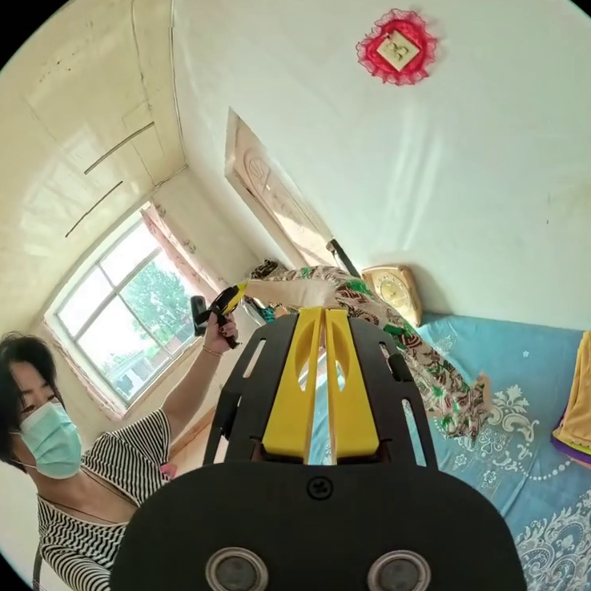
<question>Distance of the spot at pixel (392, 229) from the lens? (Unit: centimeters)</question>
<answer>Estimated at 99.2 centimeters.</answer>
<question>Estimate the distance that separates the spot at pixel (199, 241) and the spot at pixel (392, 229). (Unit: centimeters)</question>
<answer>292.9 centimeters or so.</answer>
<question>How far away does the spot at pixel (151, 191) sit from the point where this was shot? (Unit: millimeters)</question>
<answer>Around 2976 millimeters.</answer>
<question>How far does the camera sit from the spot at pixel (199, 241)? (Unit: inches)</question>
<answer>It's about 124.7 inches away.</answer>
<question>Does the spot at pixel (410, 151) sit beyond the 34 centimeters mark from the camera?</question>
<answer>yes</answer>
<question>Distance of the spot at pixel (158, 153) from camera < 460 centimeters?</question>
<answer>yes</answer>
